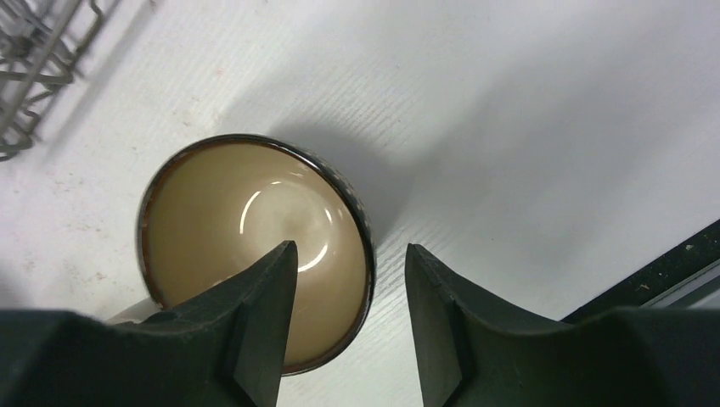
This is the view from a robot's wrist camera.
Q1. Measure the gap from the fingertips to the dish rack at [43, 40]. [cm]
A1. 22.9

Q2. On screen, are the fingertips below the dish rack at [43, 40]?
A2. yes

